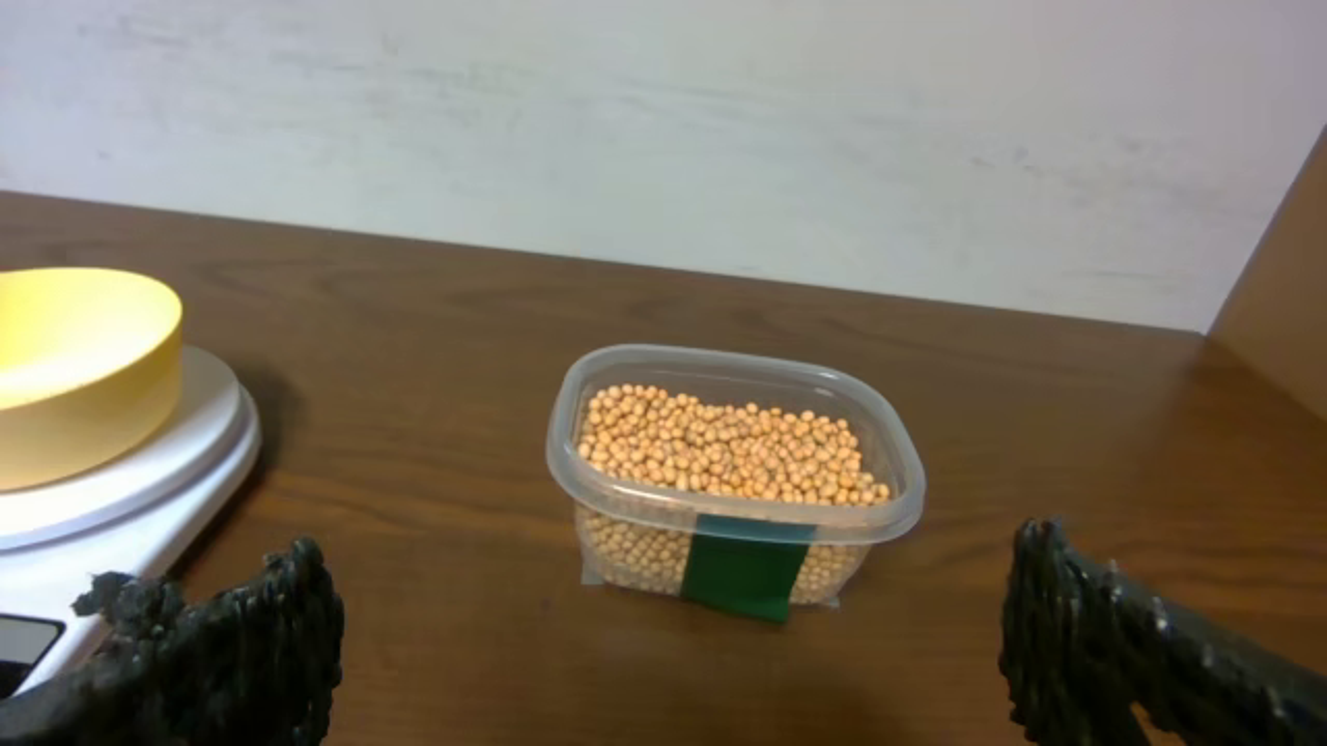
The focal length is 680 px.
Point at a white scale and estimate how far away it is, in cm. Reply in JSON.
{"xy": [113, 519], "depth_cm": 26.3}
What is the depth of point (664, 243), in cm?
61.3
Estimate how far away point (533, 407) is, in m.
0.411
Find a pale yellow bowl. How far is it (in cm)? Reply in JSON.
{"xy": [90, 320], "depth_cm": 31.6}
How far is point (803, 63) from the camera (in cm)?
54.0
